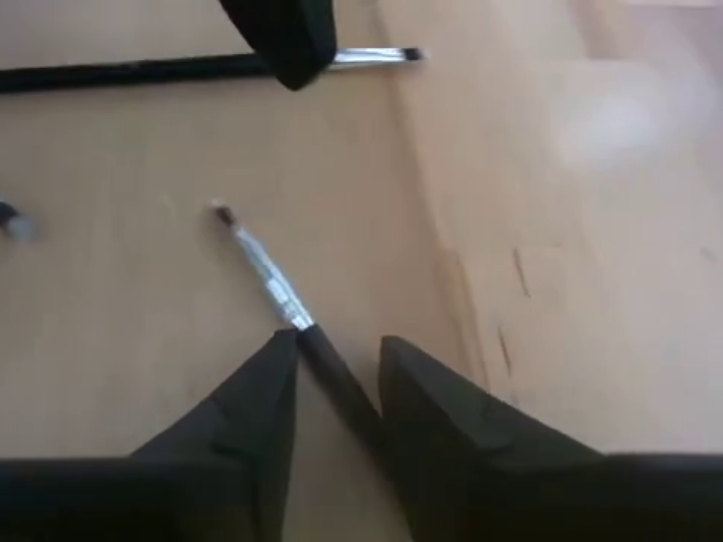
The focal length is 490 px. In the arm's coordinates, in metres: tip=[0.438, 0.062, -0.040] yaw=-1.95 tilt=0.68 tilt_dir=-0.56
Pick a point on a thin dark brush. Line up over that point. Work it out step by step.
Thin dark brush: pixel (274, 283)
Spot straight below the gripper: (338, 358)
Gap right in the picture: about -0.014 m
Gap up in the picture: about 0.019 m
Picture right, in the arm's axes = (cos(yaw), sin(yaw)) = (cos(-1.95), sin(-1.95)) = (-0.370, -0.929)
Picture up, in the arm's axes = (-sin(yaw), cos(yaw)) = (0.929, -0.370)
Move = gap right * picture right + gap up * picture up = -0.014 * (-0.370, -0.929) + 0.019 * (0.929, -0.370) = (0.023, 0.006) m
Target = tip + move = (0.438, 0.062) + (0.023, 0.006) = (0.461, 0.068) m
Distance to move = sqrt(0.023^2 + 0.006^2) = 0.024 m
Lined up before moving (within 0.02 m)? 0.024 >= 0.02, so no
